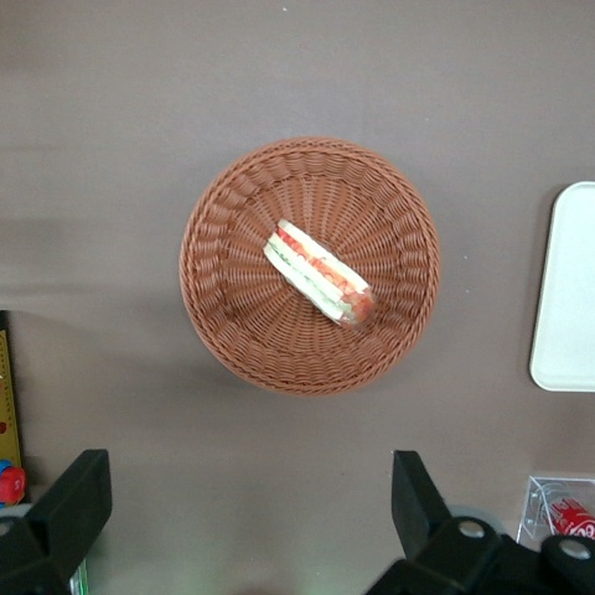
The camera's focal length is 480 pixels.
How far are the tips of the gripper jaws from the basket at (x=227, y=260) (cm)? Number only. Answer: 44.3
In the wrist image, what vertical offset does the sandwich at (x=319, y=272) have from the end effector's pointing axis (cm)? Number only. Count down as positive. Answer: -2.9
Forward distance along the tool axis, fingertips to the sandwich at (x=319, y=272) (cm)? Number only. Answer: 34.7
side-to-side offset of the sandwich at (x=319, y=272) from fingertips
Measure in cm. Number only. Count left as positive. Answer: -4.4
